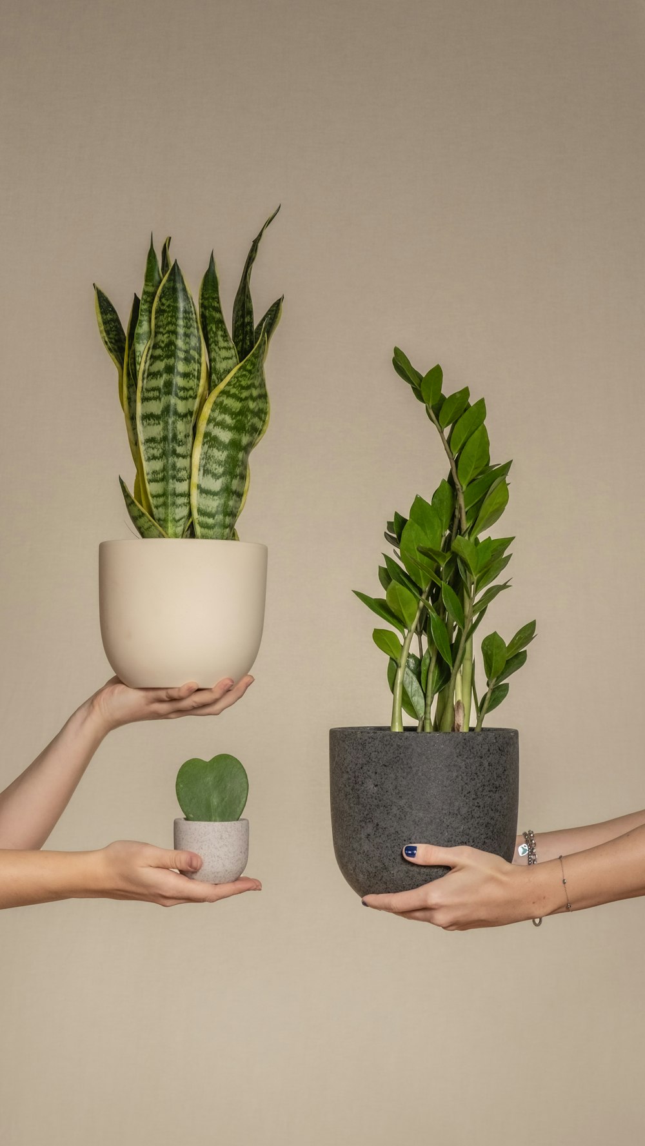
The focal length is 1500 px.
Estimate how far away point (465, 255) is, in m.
2.471
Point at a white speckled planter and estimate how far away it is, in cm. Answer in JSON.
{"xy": [215, 847], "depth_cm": 166.7}
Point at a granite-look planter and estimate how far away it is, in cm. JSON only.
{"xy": [418, 799], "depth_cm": 157.4}
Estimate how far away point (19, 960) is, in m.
2.347
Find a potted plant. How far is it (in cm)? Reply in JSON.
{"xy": [435, 668], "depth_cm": 167.4}
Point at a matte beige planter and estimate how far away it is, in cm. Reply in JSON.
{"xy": [181, 609], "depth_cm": 160.7}
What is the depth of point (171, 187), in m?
2.473
